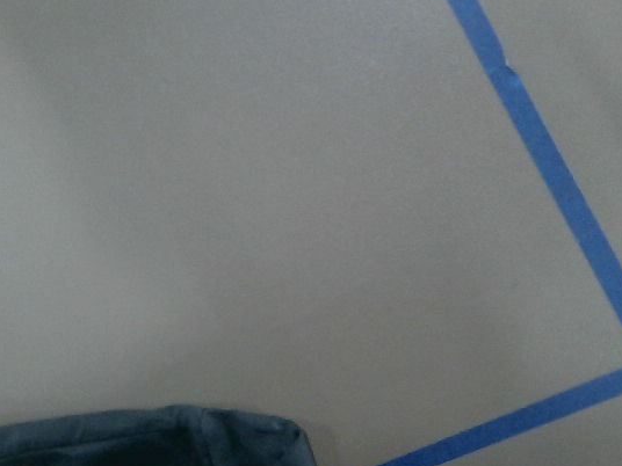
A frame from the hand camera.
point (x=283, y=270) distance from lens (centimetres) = 24.3
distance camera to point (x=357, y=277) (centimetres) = 23.7
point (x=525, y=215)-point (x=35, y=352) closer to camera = point (x=525, y=215)
